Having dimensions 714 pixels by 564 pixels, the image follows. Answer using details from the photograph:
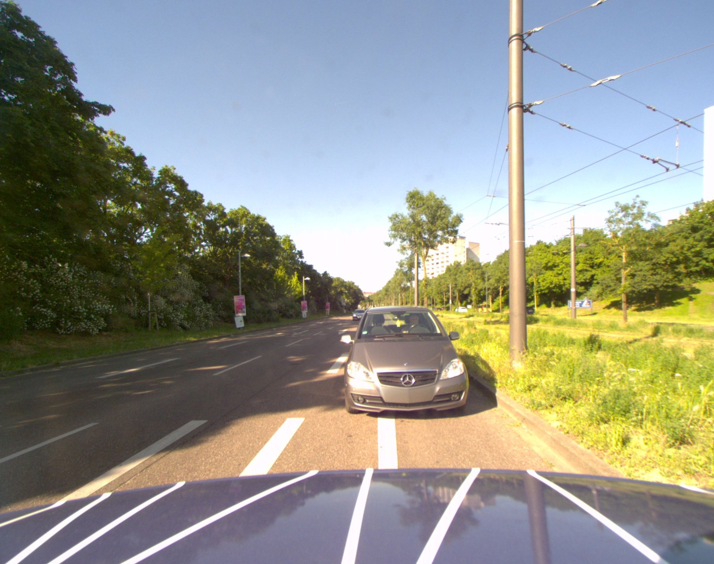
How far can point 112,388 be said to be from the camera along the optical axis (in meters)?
7.50

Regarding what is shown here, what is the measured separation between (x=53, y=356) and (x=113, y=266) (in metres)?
9.52

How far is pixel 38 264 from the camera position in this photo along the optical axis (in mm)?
16413

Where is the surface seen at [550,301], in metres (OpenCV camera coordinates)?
(33.47, 3.44, 52.83)

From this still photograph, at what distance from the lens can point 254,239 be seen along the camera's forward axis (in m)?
29.1

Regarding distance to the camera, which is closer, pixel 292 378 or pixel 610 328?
pixel 292 378

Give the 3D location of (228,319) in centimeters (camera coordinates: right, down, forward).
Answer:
(-1155, 349, 2878)

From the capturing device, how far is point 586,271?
148 ft

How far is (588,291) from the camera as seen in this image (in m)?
45.7

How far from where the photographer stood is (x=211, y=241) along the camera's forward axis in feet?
89.6

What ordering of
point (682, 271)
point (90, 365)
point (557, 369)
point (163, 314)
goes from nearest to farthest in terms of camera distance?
point (557, 369) < point (90, 365) < point (163, 314) < point (682, 271)

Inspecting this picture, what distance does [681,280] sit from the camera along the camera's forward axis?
32176mm

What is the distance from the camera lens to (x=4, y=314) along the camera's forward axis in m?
13.0

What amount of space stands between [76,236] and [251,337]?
11.1 m

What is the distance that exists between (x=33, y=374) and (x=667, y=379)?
15.6 metres

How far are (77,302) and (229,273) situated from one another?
12871 mm

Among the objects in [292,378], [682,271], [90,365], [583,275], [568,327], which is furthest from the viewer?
[583,275]

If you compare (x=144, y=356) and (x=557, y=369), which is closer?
(x=557, y=369)

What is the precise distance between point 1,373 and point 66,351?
456cm

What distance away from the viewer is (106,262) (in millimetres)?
18947

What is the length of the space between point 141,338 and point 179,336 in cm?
191

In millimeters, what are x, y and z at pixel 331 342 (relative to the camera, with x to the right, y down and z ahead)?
(-1267, 3085, 15647)

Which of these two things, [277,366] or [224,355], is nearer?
[277,366]
